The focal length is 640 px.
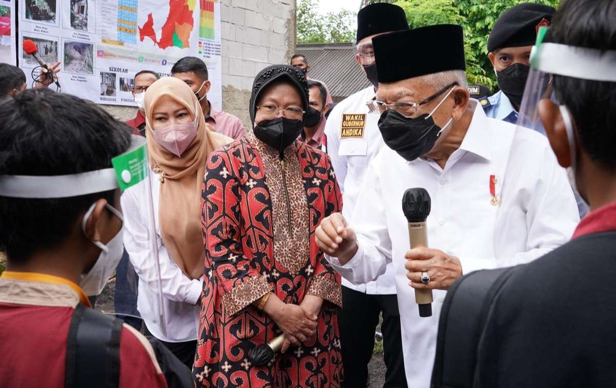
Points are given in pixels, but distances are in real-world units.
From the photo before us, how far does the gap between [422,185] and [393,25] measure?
7.35 ft

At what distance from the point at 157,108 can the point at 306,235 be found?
122 cm

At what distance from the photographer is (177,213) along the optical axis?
11.4 ft

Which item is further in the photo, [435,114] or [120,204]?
[435,114]

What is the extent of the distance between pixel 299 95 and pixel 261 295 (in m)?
1.07

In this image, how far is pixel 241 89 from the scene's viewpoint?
8.48 metres

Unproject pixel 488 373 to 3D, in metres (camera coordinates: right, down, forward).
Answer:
(0.31, 0.31, 1.12)

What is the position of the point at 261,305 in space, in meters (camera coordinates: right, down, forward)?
(-0.21, 0.51, 2.91)

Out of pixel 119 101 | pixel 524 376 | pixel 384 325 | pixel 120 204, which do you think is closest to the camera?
pixel 524 376

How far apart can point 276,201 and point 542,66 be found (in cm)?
197

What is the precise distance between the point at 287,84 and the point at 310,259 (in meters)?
0.90

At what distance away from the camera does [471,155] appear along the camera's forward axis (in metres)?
2.65

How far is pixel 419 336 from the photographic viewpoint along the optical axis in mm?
2750

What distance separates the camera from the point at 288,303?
9.84ft

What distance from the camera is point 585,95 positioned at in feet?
3.52

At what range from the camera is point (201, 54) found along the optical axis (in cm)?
777

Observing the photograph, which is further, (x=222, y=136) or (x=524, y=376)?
(x=222, y=136)

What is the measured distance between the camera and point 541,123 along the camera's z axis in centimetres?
124

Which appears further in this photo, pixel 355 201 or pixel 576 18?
pixel 355 201

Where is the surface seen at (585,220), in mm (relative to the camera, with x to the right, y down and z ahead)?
(476, 46, 1096)

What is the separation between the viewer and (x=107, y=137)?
1.62 metres

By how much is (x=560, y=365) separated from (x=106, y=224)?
1130 millimetres

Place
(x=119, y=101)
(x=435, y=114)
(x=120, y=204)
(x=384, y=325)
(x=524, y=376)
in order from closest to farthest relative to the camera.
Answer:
(x=524, y=376)
(x=120, y=204)
(x=435, y=114)
(x=384, y=325)
(x=119, y=101)
